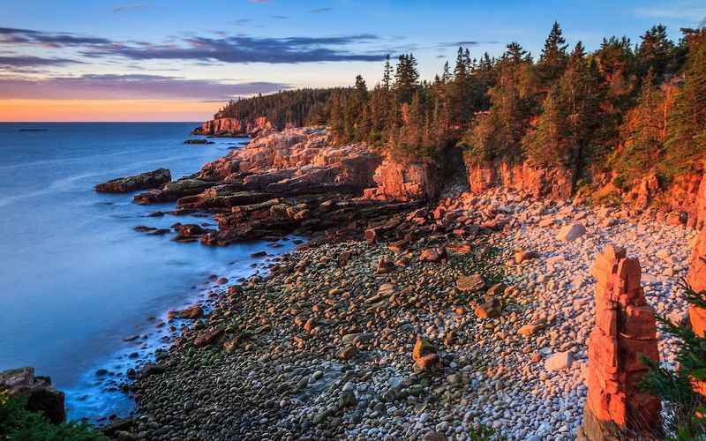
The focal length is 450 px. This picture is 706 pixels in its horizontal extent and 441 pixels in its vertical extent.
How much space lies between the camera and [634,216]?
25.4 m

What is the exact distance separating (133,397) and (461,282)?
1441 centimetres

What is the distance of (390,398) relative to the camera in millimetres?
14039

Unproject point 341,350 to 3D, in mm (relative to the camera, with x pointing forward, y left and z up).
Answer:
(17094, 453, -4952)

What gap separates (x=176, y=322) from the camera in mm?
23094

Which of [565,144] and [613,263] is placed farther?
[565,144]

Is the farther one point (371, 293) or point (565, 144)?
point (565, 144)

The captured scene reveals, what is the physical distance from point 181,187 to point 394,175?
2833 cm

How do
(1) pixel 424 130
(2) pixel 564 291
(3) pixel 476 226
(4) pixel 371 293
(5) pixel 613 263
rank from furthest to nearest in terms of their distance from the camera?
(1) pixel 424 130 > (3) pixel 476 226 > (4) pixel 371 293 > (2) pixel 564 291 > (5) pixel 613 263

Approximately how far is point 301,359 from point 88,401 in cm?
815

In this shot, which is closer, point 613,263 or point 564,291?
point 613,263

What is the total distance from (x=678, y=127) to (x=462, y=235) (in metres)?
13.1

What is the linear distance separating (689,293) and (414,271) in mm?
17261

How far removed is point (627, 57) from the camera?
3681 centimetres

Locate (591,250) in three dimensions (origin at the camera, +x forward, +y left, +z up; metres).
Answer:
(22.30, -11.85, -1.51)

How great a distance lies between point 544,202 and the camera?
3164 cm

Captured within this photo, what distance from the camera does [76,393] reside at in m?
17.6

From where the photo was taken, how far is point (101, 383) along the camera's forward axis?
1806cm

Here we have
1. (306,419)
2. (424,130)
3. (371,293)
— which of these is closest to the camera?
(306,419)

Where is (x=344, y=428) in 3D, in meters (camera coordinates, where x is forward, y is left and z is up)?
(13.25, 0.25, -6.13)

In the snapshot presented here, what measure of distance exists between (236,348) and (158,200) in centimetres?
4155

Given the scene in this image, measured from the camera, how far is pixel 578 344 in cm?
1508

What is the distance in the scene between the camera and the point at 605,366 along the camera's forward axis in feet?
31.3
